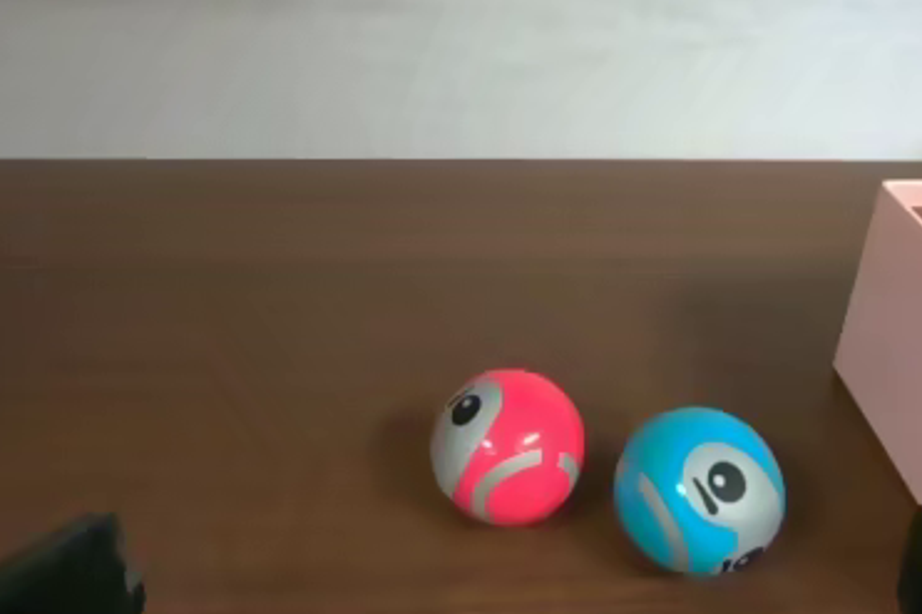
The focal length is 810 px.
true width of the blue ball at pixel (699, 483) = 0.057 m
